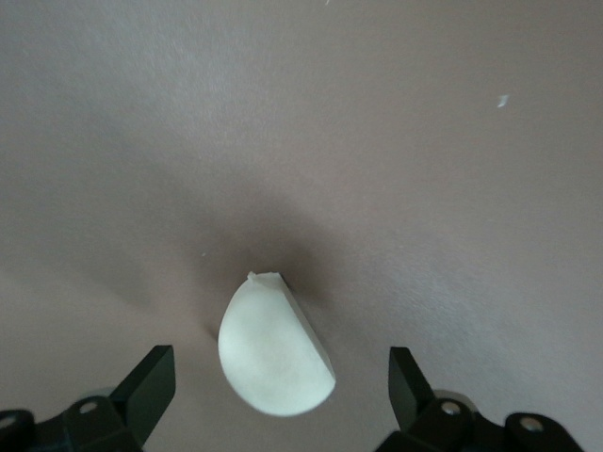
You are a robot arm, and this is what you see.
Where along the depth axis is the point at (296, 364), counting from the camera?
The point at (296, 364) sits about 16.7 cm away.
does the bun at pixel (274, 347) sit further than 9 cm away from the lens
yes
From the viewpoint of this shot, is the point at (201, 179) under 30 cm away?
yes
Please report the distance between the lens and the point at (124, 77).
16.9 cm or so.
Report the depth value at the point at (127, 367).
About 19.0 cm from the camera.
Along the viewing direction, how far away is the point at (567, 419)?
Approximately 21.4 cm.
